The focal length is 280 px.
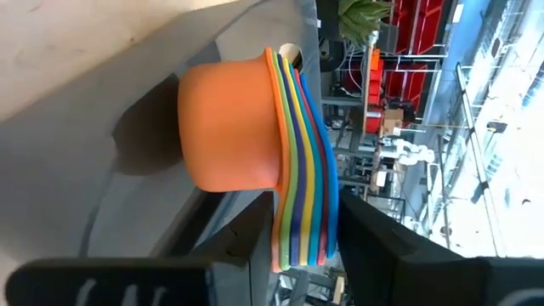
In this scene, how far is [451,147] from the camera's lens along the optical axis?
4481 mm

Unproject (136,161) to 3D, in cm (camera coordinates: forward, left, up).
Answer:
(15.0, 7.5, -0.4)

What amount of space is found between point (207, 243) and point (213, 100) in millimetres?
74

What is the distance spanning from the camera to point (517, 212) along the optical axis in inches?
140.59

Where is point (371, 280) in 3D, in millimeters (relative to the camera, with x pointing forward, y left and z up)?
(68, -24, -32)

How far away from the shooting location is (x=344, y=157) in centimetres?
365.1

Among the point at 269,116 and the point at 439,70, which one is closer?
the point at 269,116

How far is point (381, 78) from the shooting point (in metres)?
3.117

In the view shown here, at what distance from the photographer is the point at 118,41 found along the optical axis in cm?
13.6

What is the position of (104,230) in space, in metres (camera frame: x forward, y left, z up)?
(0.139, 0.087, -0.039)

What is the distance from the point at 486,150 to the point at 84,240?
17.268 feet

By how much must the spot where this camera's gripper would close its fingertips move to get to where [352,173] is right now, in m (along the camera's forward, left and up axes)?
(3.893, -1.124, -0.264)

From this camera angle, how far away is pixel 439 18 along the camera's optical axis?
3566mm

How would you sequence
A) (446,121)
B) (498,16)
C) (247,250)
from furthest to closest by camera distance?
(446,121) > (498,16) > (247,250)

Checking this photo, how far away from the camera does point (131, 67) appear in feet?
0.455

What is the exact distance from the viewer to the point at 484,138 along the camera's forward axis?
13.802 ft

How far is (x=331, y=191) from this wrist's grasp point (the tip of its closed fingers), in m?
0.017

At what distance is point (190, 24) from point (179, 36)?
0.046 ft

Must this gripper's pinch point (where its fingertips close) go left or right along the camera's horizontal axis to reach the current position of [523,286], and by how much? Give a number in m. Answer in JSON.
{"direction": "right", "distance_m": 0.022}

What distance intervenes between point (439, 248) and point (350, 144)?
3606 millimetres

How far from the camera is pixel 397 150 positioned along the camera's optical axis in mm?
3162

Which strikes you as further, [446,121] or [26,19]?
[446,121]

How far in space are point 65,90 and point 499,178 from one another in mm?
5071

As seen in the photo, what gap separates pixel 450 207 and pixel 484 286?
16.799 feet

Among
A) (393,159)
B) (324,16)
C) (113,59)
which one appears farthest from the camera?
(393,159)

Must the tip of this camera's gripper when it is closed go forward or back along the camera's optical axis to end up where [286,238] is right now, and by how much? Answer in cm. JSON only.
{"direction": "back", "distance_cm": 1.9}

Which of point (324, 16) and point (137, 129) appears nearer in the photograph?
point (137, 129)
